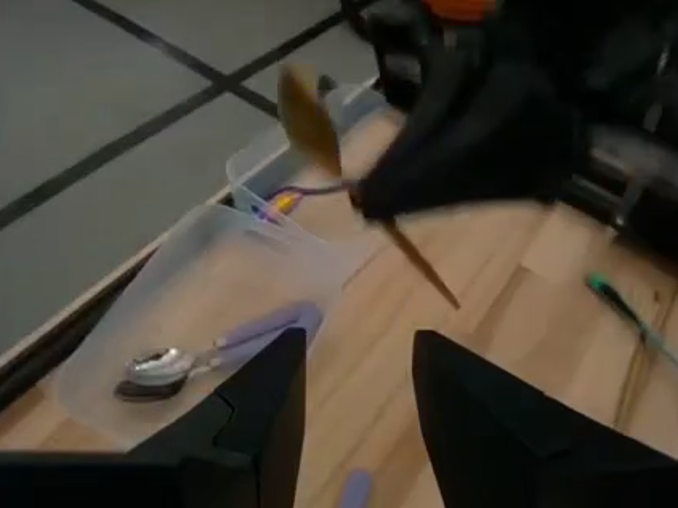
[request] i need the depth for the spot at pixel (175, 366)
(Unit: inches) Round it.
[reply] 15 in
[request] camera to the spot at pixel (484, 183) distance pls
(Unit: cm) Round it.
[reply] 21 cm
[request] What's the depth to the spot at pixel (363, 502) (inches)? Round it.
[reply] 14 in
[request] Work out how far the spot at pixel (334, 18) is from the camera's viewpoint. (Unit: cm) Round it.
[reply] 250 cm
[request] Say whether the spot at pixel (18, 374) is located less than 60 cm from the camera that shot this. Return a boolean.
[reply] True
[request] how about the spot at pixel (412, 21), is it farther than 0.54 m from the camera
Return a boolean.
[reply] False
